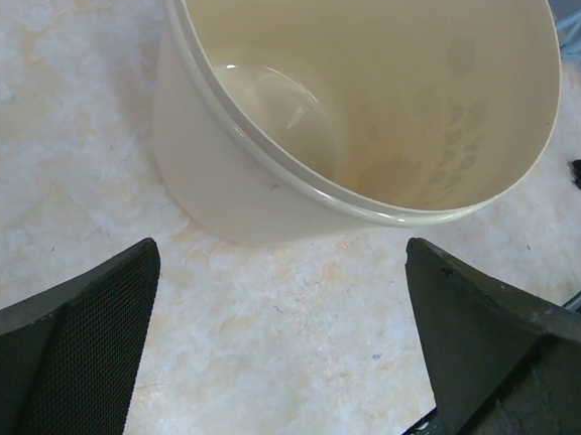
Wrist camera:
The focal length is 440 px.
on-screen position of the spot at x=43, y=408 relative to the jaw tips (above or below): below
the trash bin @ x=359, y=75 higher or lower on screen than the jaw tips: higher
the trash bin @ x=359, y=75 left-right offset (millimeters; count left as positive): -73
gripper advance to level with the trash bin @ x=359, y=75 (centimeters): 27
